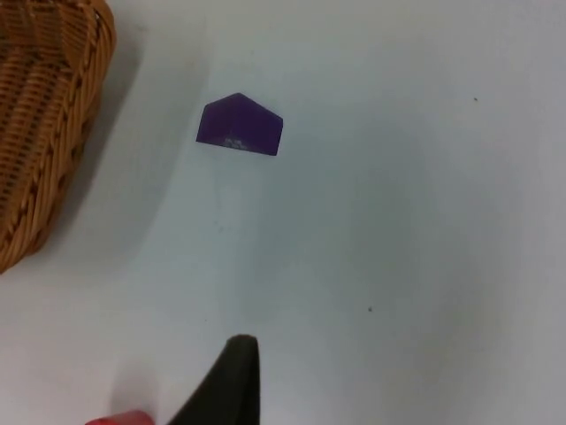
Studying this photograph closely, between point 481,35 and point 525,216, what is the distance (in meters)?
0.141

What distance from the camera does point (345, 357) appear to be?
0.341m

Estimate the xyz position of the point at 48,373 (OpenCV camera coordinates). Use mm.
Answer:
(-148, 92, 344)

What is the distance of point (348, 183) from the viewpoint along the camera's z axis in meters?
0.373

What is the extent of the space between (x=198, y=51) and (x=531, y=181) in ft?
0.837

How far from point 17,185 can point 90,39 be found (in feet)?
0.371

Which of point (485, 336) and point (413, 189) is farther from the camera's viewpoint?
point (413, 189)

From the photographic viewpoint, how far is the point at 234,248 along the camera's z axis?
0.363 meters

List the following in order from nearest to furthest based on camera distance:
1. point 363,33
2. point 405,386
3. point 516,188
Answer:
point 405,386 → point 516,188 → point 363,33

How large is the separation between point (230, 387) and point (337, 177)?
11.60 inches

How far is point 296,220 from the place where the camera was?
0.367m

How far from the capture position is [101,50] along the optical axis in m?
0.334

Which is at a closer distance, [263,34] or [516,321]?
[516,321]

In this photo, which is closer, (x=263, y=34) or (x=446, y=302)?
(x=446, y=302)

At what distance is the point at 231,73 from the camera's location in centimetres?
40.0

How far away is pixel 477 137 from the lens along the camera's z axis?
1.249ft

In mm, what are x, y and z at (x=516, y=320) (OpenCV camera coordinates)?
(149, 59, 345)

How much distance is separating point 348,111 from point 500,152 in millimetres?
109

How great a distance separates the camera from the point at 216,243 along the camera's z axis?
1.193 feet

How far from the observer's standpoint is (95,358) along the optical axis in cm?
34.5

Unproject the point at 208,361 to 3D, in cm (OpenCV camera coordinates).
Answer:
(-4.7, 8.5, 34.2)

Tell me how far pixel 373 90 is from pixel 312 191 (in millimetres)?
90

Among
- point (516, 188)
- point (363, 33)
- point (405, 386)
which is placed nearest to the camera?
point (405, 386)
